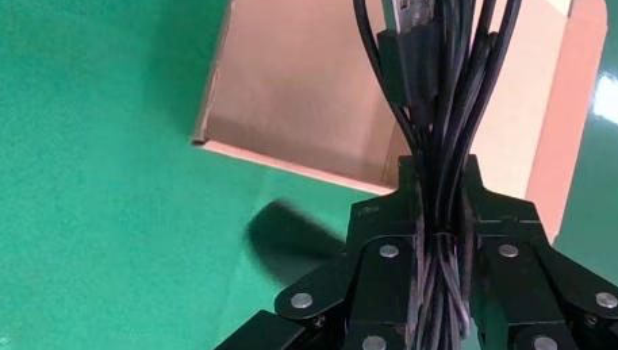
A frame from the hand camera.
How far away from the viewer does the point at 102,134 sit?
45.5 centimeters

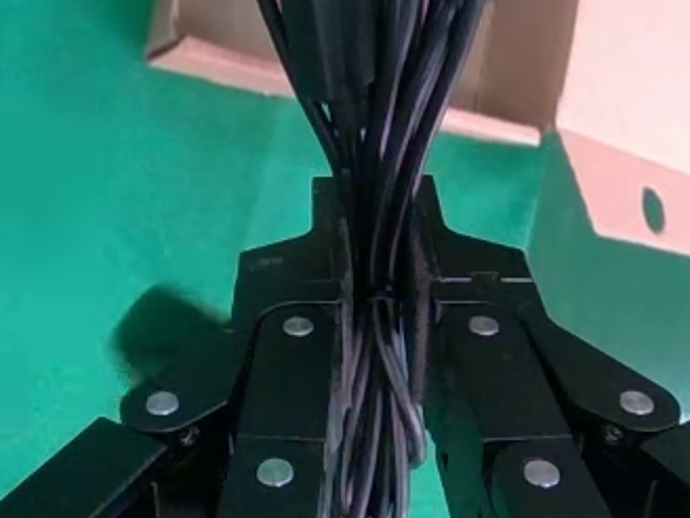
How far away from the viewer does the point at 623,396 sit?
10.5 centimeters

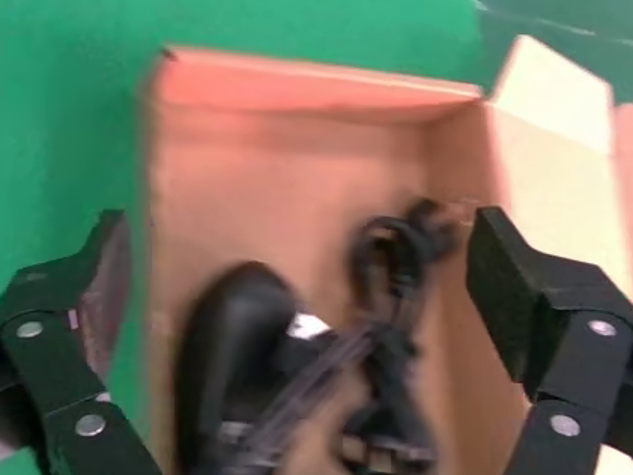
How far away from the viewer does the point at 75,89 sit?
31.2 centimeters

